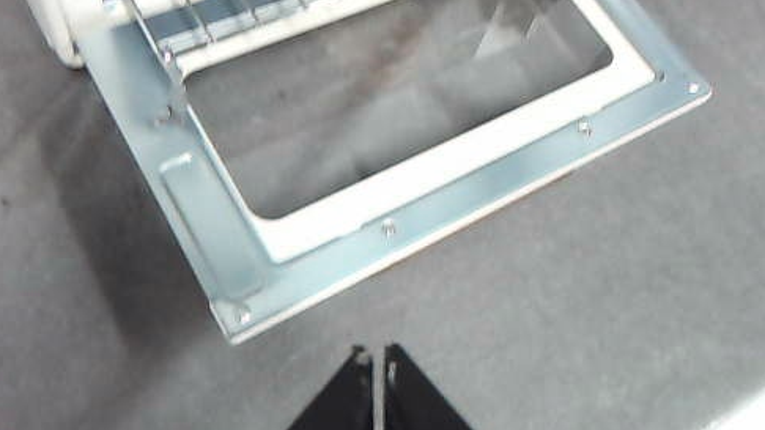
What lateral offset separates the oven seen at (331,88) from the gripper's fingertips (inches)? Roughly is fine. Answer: left by 1
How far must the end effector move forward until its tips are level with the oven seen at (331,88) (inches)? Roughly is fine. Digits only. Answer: 11
